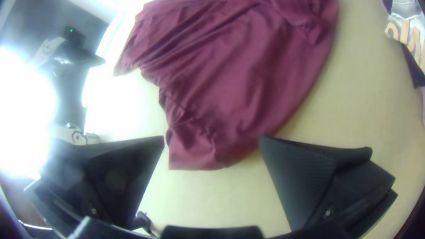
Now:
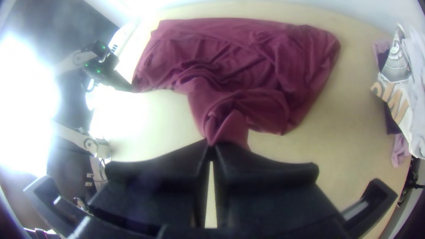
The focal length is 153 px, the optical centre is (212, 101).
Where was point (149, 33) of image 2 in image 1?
[134, 18]
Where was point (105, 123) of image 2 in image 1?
[96, 116]
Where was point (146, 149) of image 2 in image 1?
[130, 135]
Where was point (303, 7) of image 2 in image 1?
out of view
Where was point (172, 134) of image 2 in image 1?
[154, 112]
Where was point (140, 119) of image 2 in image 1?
[124, 103]
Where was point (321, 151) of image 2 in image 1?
[346, 109]
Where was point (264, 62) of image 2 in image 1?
[253, 9]
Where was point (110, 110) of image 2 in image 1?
[100, 102]
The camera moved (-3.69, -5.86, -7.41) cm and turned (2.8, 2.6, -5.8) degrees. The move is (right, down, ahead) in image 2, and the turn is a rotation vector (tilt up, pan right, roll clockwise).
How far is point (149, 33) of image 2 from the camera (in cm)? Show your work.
Same point in image 1: (134, 18)
Lens distortion: too large to triangulate
Estimated depth ≈ 60.2 cm
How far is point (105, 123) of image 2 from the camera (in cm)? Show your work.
Same point in image 1: (96, 116)
Lens distortion: too large to triangulate
Estimated depth ≈ 54.2 cm
